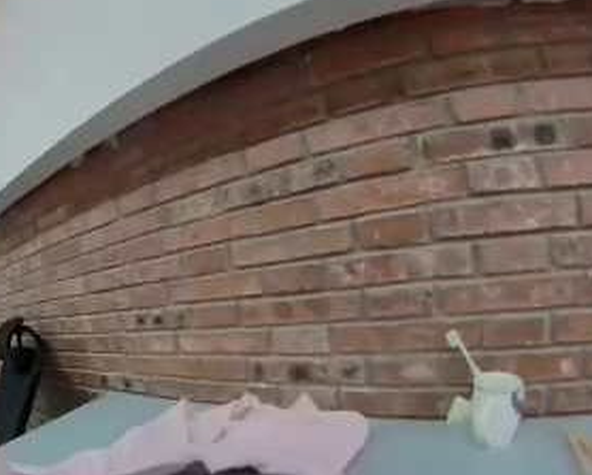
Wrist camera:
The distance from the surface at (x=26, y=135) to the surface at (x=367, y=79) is 0.812 m.
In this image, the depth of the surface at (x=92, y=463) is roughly 0.355 m.
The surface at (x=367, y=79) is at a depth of 0.549 m.
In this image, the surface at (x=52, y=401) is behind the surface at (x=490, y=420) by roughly 0.483 m.
